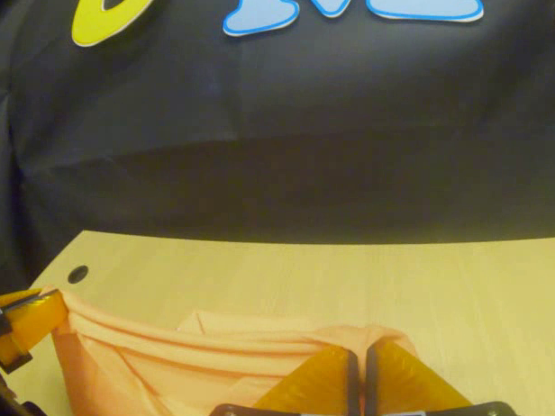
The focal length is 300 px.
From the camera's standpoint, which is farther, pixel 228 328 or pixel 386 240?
pixel 386 240

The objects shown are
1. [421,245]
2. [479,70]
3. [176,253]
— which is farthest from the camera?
[176,253]

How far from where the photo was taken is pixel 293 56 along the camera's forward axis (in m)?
0.332

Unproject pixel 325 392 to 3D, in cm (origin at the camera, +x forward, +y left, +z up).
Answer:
(8.8, -1.3, -7.9)

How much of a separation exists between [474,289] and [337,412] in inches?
11.75

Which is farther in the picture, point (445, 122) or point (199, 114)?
point (199, 114)

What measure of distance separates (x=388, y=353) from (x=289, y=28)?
405 mm

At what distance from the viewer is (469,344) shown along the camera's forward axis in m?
0.215

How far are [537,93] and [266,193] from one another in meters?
0.426

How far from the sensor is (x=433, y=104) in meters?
0.303

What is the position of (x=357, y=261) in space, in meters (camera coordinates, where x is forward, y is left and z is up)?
(0.369, -0.104, -0.082)

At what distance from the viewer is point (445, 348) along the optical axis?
222 mm

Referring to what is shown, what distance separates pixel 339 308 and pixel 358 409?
9.53 inches

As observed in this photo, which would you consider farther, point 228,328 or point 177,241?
point 177,241

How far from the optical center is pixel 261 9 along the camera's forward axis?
31.4 cm

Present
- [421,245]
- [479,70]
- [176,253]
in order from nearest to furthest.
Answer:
1. [479,70]
2. [421,245]
3. [176,253]

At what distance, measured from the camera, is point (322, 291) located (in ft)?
1.095

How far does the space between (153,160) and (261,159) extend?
0.200m

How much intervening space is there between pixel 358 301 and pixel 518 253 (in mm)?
253

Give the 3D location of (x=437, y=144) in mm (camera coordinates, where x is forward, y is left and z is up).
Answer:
(324, -202, 97)

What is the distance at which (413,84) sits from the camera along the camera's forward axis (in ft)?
0.984

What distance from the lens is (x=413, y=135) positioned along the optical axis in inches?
12.97

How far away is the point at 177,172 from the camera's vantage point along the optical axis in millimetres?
454
